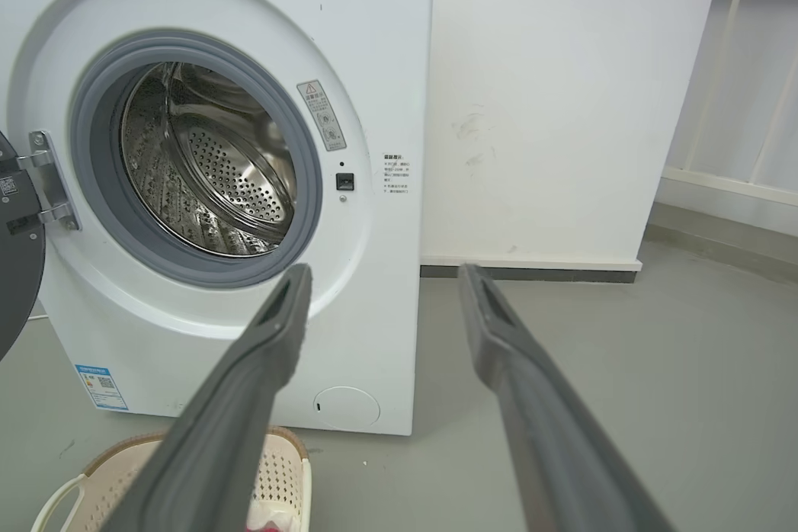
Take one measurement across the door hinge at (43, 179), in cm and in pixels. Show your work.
Actual size: about 11.4 cm
Edges: (29, 136), (57, 219)
Size in the image = sqrt((57 - 29)^2 + (219 - 136)^2) = 88 px
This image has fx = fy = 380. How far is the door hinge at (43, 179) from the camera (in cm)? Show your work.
Distance = focal length * actual size / size in the image = 380 * 11.4 / 88 = 49.2 cm
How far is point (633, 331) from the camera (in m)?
0.934
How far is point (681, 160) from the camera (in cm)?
141.9
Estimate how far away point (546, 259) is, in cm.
110.8
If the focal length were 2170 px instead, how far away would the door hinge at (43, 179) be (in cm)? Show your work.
Distance = focal length * actual size / size in the image = 2170 * 11.4 / 88 = 281.1 cm
